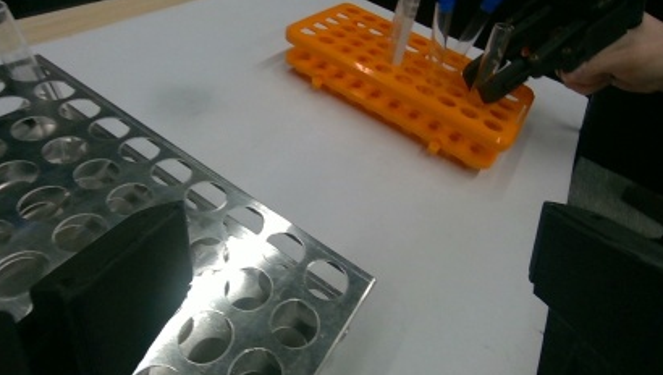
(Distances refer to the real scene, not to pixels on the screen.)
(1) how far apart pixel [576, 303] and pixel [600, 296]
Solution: 0.006 meters
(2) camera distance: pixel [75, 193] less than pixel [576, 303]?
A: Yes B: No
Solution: B
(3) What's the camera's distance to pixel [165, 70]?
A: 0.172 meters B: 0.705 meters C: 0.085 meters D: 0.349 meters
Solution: D
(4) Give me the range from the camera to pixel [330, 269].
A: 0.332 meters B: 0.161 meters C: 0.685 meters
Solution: B
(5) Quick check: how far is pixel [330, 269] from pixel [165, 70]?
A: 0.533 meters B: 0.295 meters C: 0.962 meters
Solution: B
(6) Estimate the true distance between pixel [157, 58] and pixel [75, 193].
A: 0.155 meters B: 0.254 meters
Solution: B
